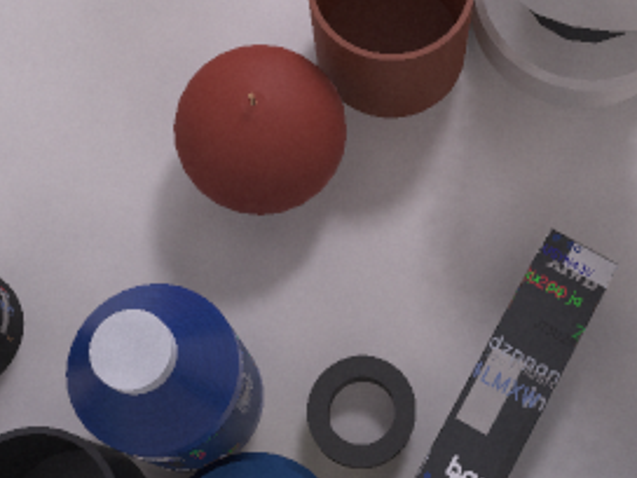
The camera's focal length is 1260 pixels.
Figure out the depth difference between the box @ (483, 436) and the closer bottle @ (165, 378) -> 8.8 cm.
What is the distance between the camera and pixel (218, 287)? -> 64.8 cm.
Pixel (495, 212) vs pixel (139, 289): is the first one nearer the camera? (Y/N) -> N.
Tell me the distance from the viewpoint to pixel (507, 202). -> 65.0 cm.
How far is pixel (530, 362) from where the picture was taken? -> 58.6 cm.
